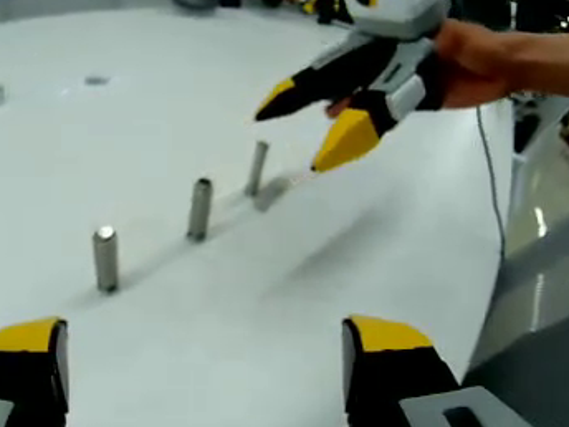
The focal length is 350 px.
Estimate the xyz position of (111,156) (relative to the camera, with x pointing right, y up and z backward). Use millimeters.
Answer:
(-180, 58, -332)

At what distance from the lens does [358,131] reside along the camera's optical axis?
214 millimetres

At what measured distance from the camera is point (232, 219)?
0.314 meters

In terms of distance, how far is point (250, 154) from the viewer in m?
0.405

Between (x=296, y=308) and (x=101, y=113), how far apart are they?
0.337 meters

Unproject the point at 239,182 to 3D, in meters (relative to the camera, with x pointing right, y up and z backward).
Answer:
(-0.047, 0.031, -0.358)

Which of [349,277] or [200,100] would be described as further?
[200,100]

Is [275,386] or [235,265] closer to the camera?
[275,386]

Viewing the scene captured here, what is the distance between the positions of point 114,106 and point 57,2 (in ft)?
2.375

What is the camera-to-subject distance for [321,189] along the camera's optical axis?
0.388 meters

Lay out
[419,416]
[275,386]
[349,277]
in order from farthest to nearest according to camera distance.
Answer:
[349,277]
[275,386]
[419,416]

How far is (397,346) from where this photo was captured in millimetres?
99

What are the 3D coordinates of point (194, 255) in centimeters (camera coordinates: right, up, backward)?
(-7.0, -3.4, -26.9)

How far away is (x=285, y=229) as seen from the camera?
12.72 inches

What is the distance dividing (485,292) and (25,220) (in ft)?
1.463

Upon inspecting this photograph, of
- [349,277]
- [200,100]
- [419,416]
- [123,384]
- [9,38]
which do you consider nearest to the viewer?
[419,416]

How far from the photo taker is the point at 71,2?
30.55 inches

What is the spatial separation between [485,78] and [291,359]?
261 millimetres

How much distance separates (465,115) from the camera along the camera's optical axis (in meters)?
0.837

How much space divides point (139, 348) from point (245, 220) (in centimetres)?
15.4

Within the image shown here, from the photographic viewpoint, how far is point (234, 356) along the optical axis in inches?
8.49

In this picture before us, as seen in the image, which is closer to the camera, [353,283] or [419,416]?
[419,416]
